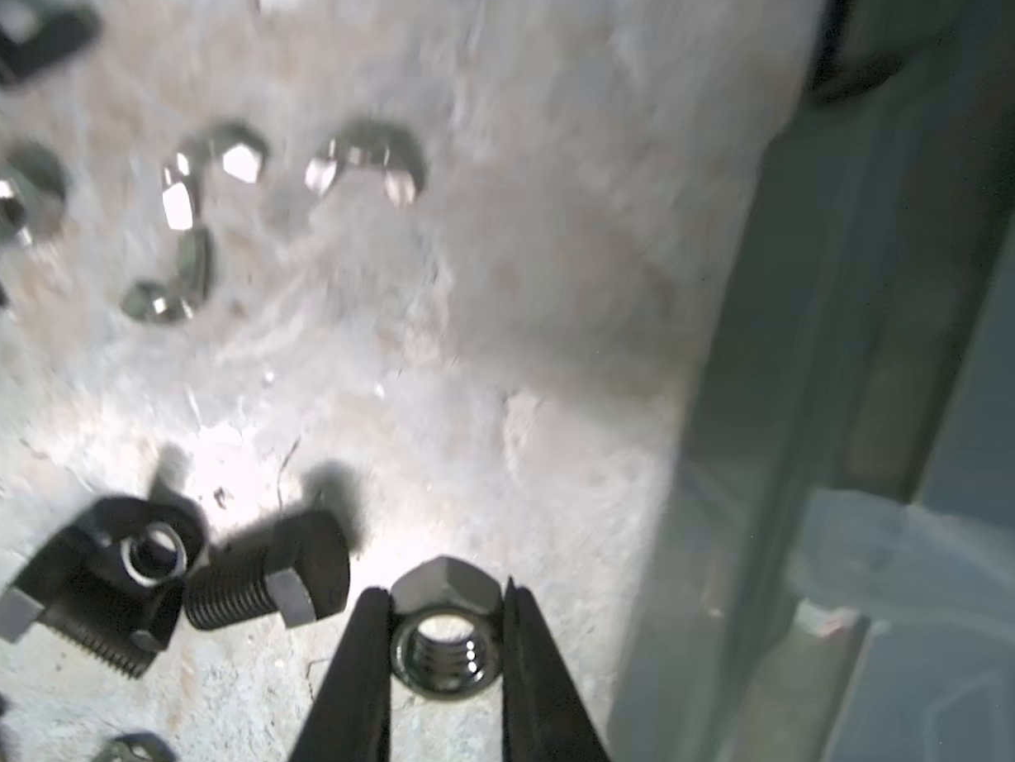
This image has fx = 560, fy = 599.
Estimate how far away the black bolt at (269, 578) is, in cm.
14.0
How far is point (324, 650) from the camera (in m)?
0.16
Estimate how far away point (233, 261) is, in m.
0.14
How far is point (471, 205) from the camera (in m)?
0.14
